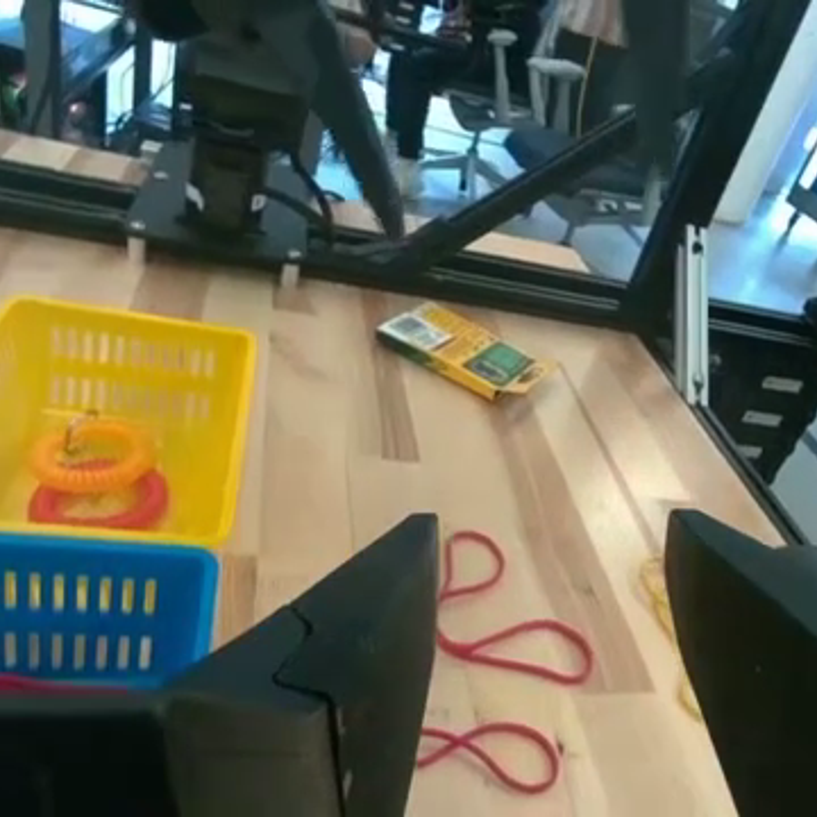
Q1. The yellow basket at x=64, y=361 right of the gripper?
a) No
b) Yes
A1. a) No

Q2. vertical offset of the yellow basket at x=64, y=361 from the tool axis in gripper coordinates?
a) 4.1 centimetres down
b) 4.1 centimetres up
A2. a) 4.1 centimetres down

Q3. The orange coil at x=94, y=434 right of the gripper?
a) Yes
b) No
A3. b) No

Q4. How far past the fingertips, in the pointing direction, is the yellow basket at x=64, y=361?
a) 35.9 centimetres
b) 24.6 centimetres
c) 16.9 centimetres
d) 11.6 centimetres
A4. b) 24.6 centimetres

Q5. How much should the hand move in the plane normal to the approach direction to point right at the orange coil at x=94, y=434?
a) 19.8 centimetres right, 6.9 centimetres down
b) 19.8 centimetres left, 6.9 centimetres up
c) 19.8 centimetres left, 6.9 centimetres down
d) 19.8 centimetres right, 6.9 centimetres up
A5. c) 19.8 centimetres left, 6.9 centimetres down

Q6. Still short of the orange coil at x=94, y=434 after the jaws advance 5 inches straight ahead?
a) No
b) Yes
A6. b) Yes

